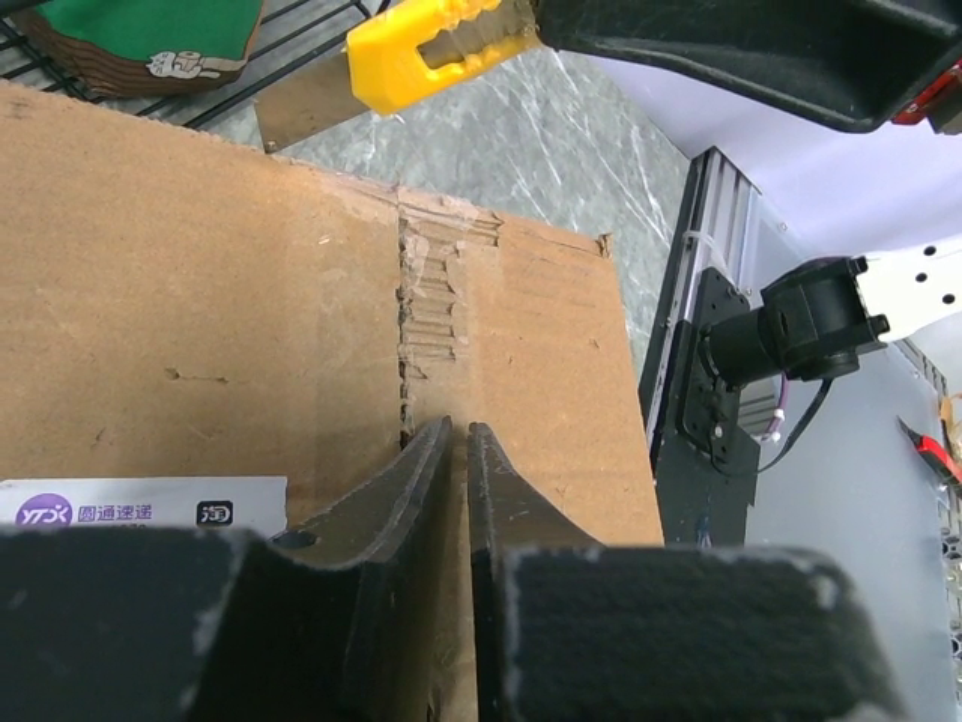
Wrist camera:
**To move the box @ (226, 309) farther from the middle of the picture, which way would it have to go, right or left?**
left

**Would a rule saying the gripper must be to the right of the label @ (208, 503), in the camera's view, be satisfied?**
yes

